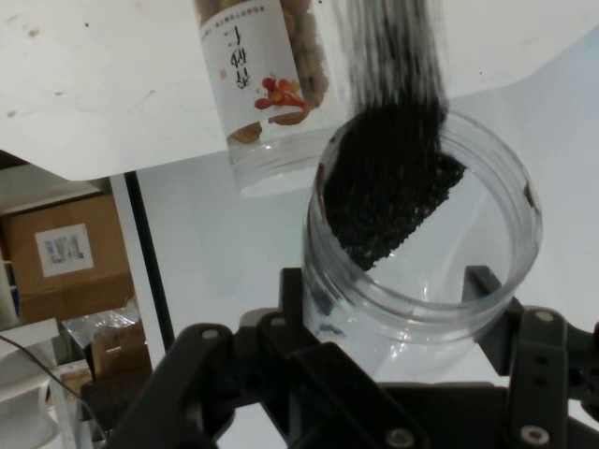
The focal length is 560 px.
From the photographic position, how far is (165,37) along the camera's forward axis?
1.212 feet

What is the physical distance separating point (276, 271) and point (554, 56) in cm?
56.7

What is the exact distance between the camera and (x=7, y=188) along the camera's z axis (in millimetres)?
1090

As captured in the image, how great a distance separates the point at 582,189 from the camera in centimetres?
94.8

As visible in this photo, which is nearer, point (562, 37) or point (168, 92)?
point (168, 92)

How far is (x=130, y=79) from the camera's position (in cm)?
42.2

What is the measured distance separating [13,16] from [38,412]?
7.984 feet

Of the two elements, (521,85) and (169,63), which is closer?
(169,63)

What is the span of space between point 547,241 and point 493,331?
873mm

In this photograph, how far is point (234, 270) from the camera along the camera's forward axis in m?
1.028

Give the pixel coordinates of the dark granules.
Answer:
[388,182]

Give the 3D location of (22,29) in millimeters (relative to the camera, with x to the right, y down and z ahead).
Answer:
(-153, -108, 315)

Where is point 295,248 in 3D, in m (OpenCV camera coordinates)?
(-0.009, 0.044, 1.019)

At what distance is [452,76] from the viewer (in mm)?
633

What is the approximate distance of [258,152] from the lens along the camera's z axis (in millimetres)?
279

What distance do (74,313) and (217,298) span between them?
396 millimetres

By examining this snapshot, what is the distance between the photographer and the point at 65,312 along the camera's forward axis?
1.230 meters

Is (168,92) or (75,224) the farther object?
(75,224)
